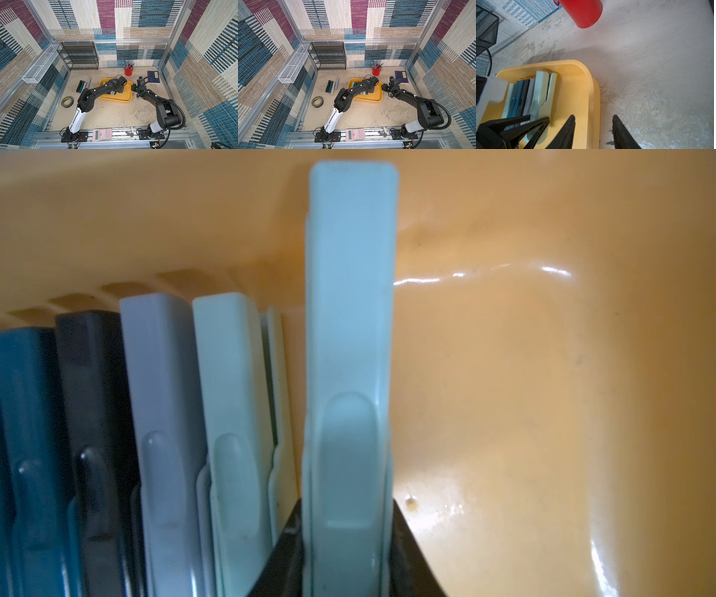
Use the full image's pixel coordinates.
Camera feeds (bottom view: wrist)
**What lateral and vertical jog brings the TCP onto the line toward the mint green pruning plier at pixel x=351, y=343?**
0.0cm right and 6.5cm up

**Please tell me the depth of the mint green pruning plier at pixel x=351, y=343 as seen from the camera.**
6.2cm

